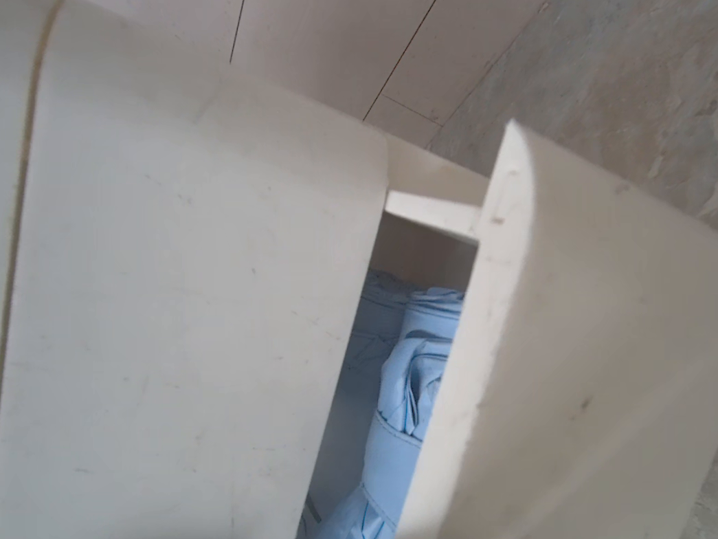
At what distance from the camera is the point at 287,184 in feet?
0.400

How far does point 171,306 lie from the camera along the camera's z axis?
0.404 feet

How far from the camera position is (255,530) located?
0.439 ft

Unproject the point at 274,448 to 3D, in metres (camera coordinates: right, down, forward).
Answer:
(-0.023, 0.047, 0.130)

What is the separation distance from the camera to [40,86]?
0.118m

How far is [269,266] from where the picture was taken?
0.122 m

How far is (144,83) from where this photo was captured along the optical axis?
4.83 inches

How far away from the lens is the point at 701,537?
158 mm

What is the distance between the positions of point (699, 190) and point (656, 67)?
0.077 m

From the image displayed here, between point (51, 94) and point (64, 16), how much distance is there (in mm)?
17

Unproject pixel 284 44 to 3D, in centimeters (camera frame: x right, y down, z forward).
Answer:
(-5.5, -16.2, 40.1)

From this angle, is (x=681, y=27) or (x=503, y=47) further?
(x=503, y=47)

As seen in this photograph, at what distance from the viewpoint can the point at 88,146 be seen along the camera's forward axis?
12.1 cm

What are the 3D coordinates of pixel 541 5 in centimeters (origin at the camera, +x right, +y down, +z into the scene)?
(13.7, -18.0, 35.0)

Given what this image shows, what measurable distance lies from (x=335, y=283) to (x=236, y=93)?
0.165 ft

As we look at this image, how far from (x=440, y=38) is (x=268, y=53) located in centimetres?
13.7

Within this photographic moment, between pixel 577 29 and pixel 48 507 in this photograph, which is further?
pixel 577 29

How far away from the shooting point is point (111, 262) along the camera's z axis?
0.124 meters

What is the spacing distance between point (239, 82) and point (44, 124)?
0.143ft

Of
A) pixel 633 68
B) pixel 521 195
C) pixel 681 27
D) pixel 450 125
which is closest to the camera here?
pixel 521 195

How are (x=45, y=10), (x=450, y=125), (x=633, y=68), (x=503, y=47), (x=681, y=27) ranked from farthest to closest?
(x=450, y=125)
(x=503, y=47)
(x=633, y=68)
(x=681, y=27)
(x=45, y=10)

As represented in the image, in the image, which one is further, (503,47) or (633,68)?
(503,47)

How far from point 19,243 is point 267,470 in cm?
7.8
